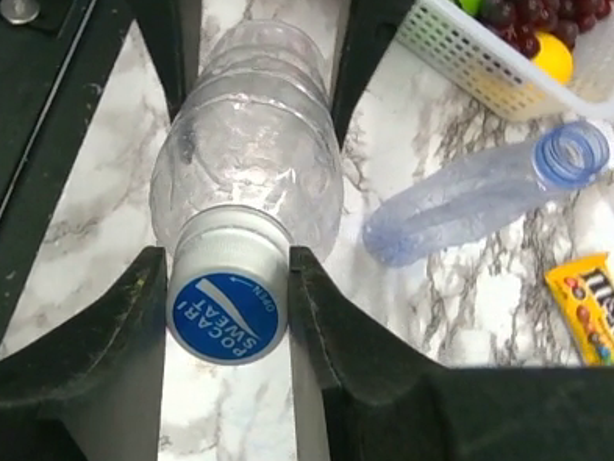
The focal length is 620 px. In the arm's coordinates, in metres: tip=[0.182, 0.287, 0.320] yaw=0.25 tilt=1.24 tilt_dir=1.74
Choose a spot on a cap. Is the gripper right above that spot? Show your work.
Cap: at (232, 252)
Going straight down, the gripper lands at: (143, 360)
Gap right in the image: about -0.002 m
Gap up in the image: about 0.000 m
Image right, in the arm's axes = (cos(yaw), sin(yaw)) = (cos(0.25), sin(0.25)) = (0.969, 0.247)
Image up, in the arm's axes = (-sin(yaw), cos(yaw)) = (-0.247, 0.969)
Move = gap right * image right + gap up * image up = -0.002 * (0.969, 0.247) + 0.000 * (-0.247, 0.969) = (-0.002, 0.000) m
Target = tip + move = (0.182, 0.287) + (-0.002, 0.000) = (0.180, 0.287) m
Length of the move = sqrt((-0.002)^2 + 0.000^2) = 0.002 m
Lined up (within 0.02 m)? 0.002 < 0.02, so yes
